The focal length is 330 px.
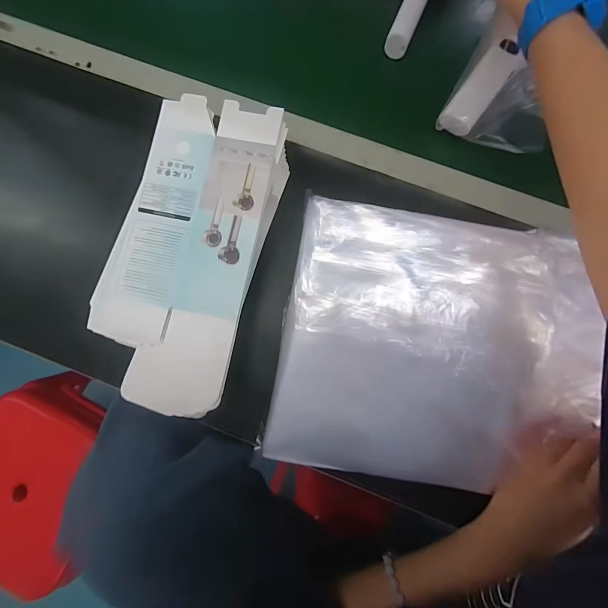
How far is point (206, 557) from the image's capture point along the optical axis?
27.7cm

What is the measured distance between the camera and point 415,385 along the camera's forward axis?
11.61 inches

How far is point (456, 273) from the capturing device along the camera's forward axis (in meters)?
0.302

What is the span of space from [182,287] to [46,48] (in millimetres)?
330

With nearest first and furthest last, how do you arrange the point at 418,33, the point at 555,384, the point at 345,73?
1. the point at 555,384
2. the point at 418,33
3. the point at 345,73

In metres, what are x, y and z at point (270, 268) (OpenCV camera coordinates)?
(-0.036, -0.039, 0.348)

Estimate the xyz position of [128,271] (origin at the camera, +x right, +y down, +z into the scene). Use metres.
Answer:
(-0.154, -0.029, 0.285)

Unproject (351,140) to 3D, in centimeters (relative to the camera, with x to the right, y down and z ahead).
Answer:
(4.9, -17.3, 33.8)

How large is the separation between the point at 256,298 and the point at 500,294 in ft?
0.765

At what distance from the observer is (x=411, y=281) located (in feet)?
0.990

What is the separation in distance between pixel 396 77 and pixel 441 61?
0.056 m

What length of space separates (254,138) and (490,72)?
9.59 inches

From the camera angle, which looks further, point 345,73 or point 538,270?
point 345,73

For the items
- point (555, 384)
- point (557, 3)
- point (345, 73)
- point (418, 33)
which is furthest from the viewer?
point (345, 73)

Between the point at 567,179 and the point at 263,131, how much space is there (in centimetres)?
24.1

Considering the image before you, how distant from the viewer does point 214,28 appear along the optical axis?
0.396 meters

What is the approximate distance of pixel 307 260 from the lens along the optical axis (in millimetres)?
312

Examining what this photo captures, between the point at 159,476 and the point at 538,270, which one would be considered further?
the point at 538,270

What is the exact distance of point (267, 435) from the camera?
1.029 ft

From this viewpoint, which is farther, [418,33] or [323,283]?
[418,33]

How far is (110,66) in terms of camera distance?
0.354 meters

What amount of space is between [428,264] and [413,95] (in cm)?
27.4

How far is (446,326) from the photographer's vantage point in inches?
11.64
